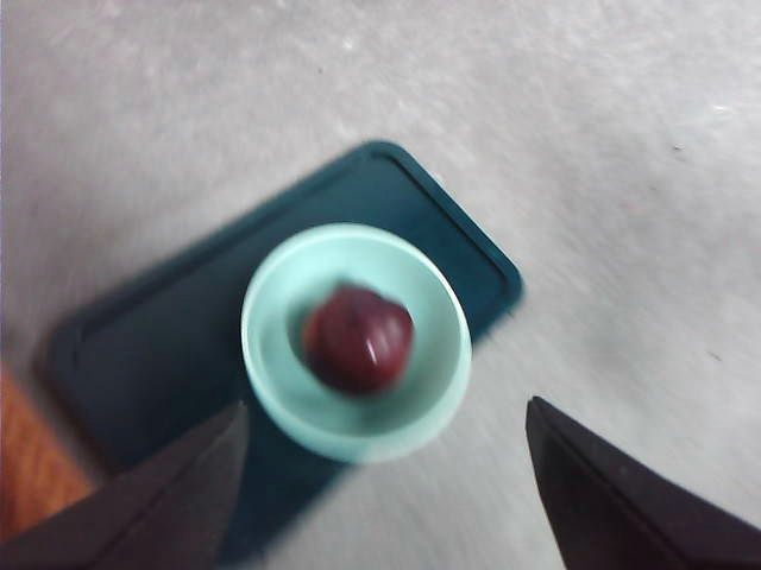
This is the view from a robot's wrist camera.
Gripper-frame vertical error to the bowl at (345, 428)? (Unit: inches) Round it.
4 in down
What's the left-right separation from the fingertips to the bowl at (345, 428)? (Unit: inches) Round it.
1 in to the left
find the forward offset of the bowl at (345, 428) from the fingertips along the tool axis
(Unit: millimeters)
148 mm
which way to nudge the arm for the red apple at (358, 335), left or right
Left
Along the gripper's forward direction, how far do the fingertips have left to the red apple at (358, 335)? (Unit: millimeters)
150 mm
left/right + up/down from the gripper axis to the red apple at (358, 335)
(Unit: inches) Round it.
1 in to the left, 2 in down
